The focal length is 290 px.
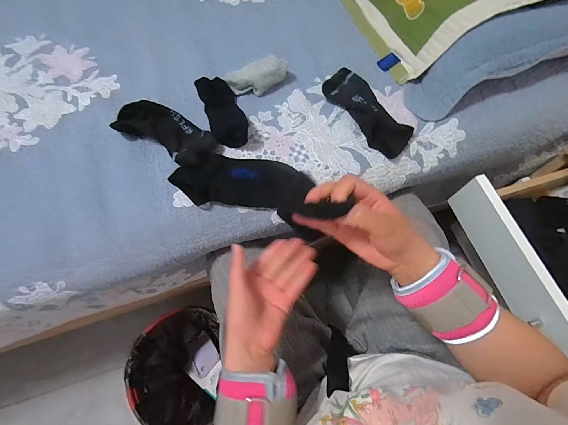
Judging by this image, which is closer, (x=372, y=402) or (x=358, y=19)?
(x=372, y=402)

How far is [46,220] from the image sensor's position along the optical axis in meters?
0.441

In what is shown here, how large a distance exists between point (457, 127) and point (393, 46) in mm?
195

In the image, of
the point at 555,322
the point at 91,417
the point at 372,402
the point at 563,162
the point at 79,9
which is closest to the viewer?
the point at 372,402

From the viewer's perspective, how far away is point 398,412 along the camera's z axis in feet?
0.892

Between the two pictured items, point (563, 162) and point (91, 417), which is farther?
point (91, 417)

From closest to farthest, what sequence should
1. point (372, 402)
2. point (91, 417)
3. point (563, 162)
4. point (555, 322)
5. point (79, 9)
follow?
1. point (372, 402)
2. point (555, 322)
3. point (563, 162)
4. point (79, 9)
5. point (91, 417)

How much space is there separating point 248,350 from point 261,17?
63.5cm

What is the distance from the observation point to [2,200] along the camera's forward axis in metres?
0.449

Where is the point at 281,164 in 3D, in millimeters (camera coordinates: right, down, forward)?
(-4, -78, 476)

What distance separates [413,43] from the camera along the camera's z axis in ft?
1.688

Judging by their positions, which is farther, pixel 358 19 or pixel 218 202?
pixel 358 19

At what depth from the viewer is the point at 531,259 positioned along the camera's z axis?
1.506ft

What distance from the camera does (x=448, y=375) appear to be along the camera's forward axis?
38.9 cm

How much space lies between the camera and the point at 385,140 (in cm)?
47.9

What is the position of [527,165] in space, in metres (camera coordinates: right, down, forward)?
(0.488, -0.095, 0.588)

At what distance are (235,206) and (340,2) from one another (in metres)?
0.492

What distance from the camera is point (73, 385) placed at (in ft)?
2.879

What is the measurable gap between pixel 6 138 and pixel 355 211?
621mm

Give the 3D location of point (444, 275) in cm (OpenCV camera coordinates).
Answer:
(17.0, 6.7, 31.0)

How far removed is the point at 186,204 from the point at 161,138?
0.114 meters

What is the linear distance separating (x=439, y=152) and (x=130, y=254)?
0.531 meters

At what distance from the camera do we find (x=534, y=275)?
45.2cm
